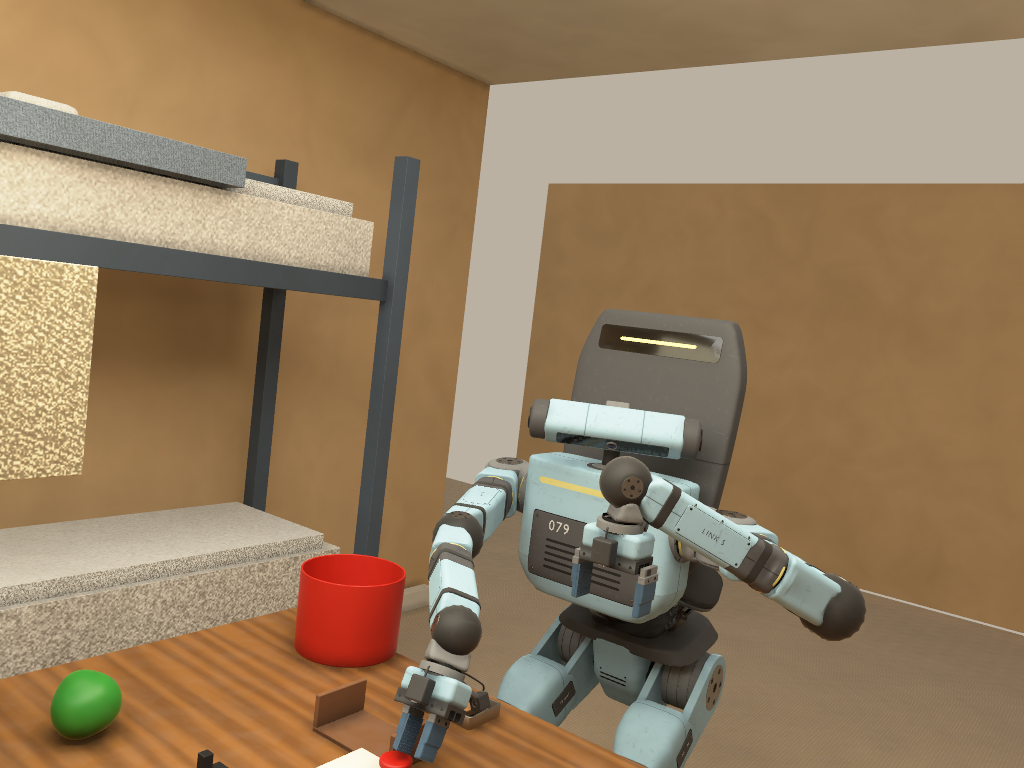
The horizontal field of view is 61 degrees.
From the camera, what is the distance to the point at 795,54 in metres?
3.314

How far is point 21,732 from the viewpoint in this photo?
136.3 centimetres

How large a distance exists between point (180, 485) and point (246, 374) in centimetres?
48.7

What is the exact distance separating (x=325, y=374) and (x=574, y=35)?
1.716 metres

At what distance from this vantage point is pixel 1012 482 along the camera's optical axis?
5.080 metres

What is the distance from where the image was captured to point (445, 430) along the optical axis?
4.374 m

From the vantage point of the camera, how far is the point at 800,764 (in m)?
3.122

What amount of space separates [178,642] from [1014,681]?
4.093m

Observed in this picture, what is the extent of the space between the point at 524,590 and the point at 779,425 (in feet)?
7.491

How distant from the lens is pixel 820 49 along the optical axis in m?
3.227

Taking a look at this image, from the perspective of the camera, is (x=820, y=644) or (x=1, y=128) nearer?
(x=1, y=128)

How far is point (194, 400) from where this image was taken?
10.571 feet

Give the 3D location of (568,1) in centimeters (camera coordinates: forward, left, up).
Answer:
(304.3, -19.9, 134.5)

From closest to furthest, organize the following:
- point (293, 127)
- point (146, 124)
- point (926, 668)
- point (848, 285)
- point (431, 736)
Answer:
point (431, 736) < point (146, 124) < point (293, 127) < point (926, 668) < point (848, 285)

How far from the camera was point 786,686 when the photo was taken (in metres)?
3.830

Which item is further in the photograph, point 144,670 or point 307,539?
point 307,539

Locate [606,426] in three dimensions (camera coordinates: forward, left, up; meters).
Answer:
(1.831, -0.200, -0.090)

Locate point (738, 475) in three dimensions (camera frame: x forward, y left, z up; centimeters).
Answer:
(609.9, -159.6, -64.5)

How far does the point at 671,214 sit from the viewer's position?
643.3cm

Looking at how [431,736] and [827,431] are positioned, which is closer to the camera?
[431,736]

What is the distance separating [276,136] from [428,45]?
0.849 meters

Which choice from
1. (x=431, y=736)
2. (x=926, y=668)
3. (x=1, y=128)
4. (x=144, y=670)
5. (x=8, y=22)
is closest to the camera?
(x=431, y=736)

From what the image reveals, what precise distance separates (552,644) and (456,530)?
0.717 m
